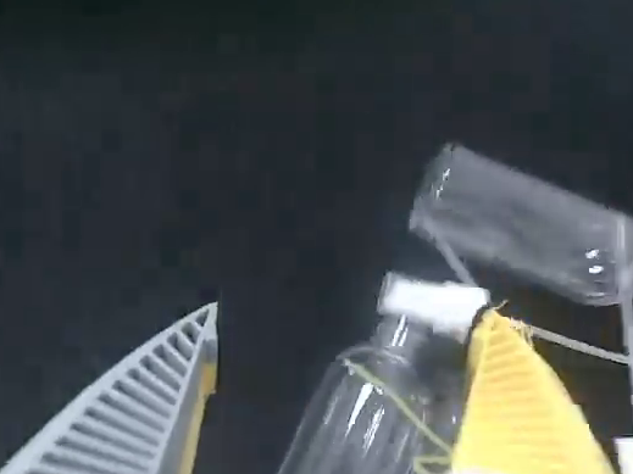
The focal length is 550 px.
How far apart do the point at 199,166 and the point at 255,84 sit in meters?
0.052

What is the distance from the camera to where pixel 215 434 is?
8.64 inches

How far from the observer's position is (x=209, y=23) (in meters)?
0.286

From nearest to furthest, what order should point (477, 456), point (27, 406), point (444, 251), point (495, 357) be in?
1. point (477, 456)
2. point (495, 357)
3. point (27, 406)
4. point (444, 251)

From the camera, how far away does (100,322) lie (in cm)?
22.9

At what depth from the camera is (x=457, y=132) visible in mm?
278

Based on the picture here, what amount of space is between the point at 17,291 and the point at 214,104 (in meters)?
0.124

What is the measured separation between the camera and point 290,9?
29.4cm

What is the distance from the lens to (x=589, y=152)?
28.2 centimetres

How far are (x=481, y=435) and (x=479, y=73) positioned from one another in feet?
0.768

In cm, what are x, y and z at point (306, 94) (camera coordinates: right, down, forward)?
(-0.5, -7.1, 27.7)

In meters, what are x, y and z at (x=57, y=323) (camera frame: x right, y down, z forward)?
(-0.108, 0.036, 0.227)

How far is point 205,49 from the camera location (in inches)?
11.02

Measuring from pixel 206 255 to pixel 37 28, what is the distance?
152 mm

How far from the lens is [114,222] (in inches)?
9.62

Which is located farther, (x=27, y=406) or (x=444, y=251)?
(x=444, y=251)

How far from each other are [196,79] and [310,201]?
85 mm

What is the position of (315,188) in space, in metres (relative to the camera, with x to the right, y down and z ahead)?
(-0.001, -0.023, 0.260)

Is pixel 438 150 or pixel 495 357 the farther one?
pixel 438 150

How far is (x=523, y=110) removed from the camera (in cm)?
28.6

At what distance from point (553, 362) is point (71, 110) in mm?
248

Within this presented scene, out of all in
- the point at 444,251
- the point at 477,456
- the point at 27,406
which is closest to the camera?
the point at 477,456
